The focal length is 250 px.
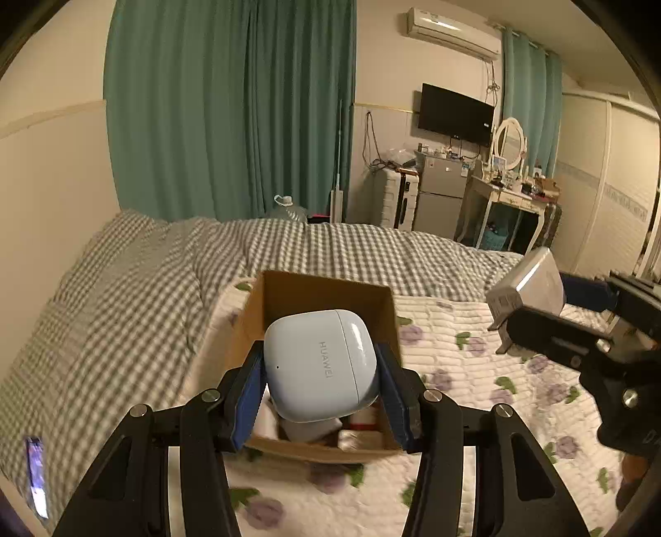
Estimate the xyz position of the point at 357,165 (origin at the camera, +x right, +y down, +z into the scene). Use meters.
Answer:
(0.328, -1.045, 2.077)

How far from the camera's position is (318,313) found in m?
0.112

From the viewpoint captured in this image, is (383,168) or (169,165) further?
(383,168)

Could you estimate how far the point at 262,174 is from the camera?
2187mm

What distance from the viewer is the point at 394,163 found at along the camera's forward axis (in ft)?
5.811

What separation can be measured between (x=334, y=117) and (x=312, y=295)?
210.0 centimetres

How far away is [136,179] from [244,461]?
3.663 feet

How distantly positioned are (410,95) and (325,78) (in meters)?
0.744

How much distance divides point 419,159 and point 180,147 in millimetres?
1658

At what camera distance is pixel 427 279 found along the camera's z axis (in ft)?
1.647

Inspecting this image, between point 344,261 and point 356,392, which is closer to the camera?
point 356,392

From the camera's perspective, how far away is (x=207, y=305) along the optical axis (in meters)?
0.408

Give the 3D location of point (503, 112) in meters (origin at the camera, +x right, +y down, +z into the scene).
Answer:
(1.739, -1.618, 1.516)

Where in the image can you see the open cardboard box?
(322, 293)

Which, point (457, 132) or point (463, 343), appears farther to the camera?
point (457, 132)

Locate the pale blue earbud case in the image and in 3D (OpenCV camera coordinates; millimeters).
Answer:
[320,366], at (0, 33, 97)

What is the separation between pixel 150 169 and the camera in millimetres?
901

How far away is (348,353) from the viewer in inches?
3.95

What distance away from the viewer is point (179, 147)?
1046mm
